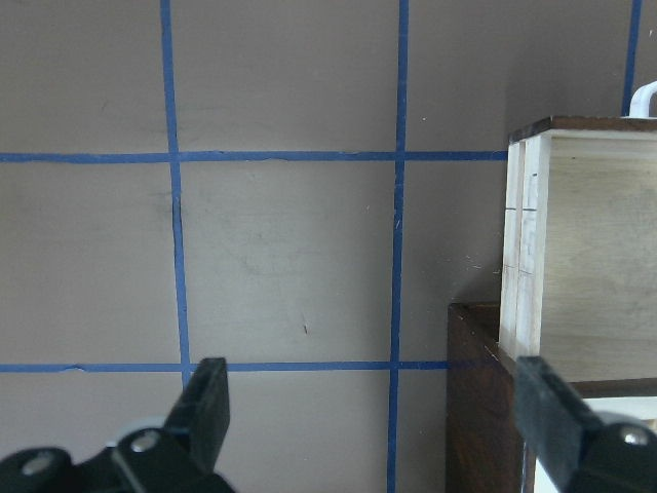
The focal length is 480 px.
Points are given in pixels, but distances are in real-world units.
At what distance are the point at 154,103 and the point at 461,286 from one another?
14.88 inches

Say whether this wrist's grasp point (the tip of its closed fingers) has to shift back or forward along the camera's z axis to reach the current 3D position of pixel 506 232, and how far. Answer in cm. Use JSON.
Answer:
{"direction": "forward", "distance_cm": 24.8}

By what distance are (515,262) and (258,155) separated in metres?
0.276

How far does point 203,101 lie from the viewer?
0.490 meters

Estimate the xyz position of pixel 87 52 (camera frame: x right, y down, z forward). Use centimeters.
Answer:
(-25.0, -19.3, 47.9)

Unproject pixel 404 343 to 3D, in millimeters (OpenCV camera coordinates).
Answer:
(77, 111, 541)

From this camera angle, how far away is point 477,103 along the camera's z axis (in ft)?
1.636

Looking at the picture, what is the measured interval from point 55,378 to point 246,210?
29.0cm

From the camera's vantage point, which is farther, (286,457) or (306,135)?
(286,457)

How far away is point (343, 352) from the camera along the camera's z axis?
541mm

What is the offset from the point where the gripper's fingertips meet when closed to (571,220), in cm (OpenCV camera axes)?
(18.5, -5.9, 24.2)

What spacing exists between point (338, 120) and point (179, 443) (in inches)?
16.87

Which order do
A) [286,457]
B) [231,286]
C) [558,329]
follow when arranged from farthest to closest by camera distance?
[286,457], [231,286], [558,329]

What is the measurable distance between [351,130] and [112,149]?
24.8 centimetres

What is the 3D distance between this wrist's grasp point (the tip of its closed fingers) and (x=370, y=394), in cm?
41.4

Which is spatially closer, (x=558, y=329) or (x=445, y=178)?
(x=558, y=329)

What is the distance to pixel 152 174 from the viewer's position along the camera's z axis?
1.646 ft

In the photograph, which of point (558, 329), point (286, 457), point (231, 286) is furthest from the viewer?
point (286, 457)

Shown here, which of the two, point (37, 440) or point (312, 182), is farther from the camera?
point (37, 440)

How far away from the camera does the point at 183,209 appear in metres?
0.509

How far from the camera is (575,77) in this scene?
0.497 meters

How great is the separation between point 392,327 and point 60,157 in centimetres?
39.6

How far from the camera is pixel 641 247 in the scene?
1.331 ft

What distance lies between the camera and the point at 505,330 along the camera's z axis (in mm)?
406

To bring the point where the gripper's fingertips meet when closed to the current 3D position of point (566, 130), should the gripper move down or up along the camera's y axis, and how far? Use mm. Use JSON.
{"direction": "up", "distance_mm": 118}

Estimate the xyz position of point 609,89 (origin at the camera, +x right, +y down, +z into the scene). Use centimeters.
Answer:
(28.5, -16.3, 50.0)

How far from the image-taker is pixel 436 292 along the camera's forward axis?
0.532m
